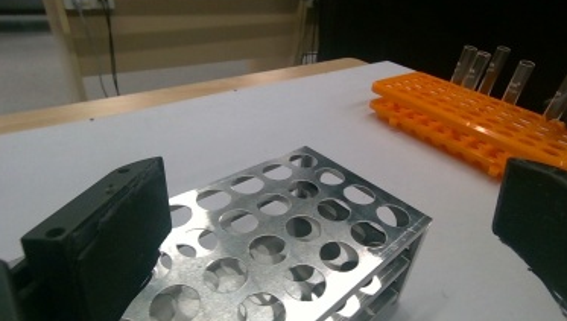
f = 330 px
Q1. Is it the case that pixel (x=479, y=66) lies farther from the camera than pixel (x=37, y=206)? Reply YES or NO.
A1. YES.

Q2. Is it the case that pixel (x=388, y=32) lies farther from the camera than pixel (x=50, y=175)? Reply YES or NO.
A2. YES.

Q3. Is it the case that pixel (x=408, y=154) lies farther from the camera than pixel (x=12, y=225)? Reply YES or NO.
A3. YES.

